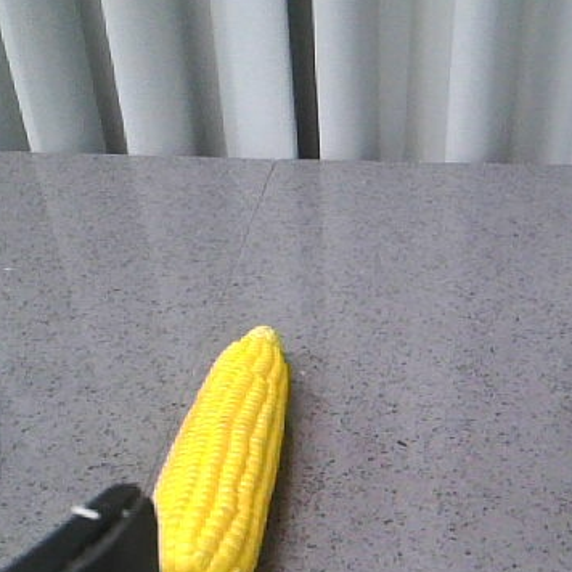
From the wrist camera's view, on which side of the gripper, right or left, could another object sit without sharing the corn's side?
right
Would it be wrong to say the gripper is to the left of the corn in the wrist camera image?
yes
